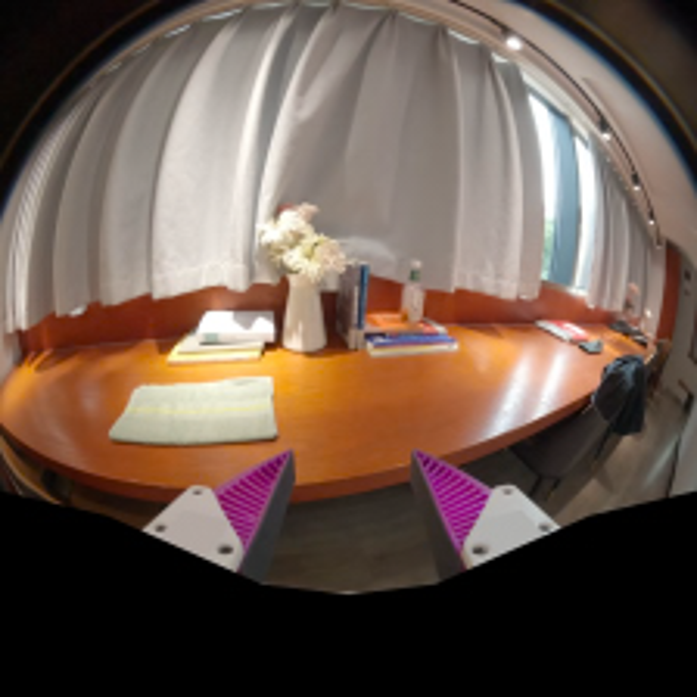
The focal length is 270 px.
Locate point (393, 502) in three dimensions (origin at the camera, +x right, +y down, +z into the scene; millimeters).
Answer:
(206, 717, 1104)

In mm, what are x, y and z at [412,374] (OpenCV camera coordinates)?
(158, 68, 667)

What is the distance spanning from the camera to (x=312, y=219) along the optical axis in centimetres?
76.8

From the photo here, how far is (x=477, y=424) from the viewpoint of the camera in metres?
0.486

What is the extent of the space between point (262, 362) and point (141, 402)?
334 millimetres

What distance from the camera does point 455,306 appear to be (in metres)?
1.036

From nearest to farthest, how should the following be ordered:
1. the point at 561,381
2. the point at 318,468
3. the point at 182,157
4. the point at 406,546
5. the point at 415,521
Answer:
the point at 318,468 → the point at 182,157 → the point at 561,381 → the point at 406,546 → the point at 415,521

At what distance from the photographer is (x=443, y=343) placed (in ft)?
2.657

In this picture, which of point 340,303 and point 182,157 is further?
point 340,303

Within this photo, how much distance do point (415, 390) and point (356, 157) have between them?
71.0 cm

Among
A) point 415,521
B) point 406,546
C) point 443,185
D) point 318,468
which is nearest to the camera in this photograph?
point 318,468

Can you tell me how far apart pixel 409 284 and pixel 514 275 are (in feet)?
1.398

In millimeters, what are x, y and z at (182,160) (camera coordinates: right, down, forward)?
(-453, -509, 488)

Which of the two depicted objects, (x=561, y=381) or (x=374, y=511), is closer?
(x=561, y=381)

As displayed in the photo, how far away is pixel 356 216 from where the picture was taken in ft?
2.643

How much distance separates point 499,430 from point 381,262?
2.088 feet

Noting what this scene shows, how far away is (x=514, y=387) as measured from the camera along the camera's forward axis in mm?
618

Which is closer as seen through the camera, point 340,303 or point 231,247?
point 231,247

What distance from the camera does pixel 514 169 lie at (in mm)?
678

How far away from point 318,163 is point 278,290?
431mm

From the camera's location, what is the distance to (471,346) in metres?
0.850

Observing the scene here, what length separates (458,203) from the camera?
0.718 metres

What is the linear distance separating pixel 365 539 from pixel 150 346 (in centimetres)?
109.2
